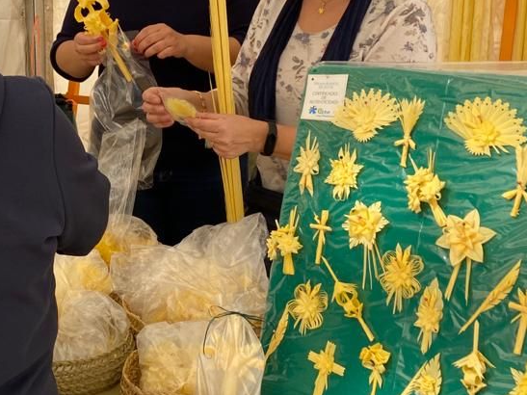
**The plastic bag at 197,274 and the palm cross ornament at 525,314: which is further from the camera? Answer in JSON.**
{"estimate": "plastic bag"}

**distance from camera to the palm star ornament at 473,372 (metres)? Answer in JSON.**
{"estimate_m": 1.48}

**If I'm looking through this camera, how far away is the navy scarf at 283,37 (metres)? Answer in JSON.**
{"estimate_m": 2.18}

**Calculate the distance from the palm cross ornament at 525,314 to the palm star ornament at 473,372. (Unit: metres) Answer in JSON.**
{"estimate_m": 0.12}

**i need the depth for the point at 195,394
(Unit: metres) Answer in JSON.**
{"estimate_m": 1.67}

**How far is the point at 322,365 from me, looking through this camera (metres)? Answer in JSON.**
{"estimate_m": 1.65}

